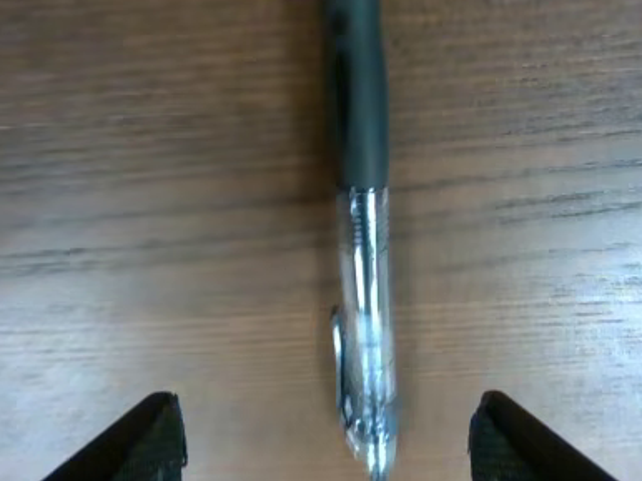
Q: Figure out the distance from the fingertips to the dark pen at (356, 77). Roughly is fine. Tell me briefly.
A: 6 cm, roughly.
